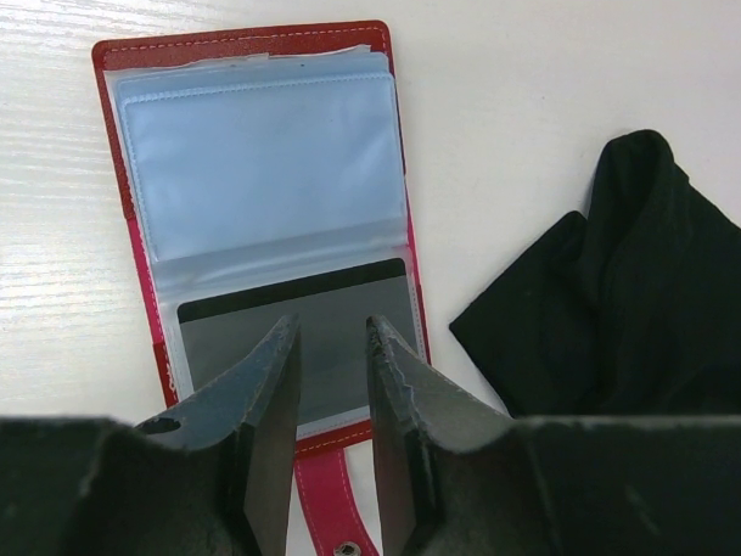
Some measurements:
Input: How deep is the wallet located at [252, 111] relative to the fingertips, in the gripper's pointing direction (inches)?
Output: Around 2.8 inches forward.
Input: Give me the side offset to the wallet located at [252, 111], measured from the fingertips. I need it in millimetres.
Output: Probably 27 millimetres left.
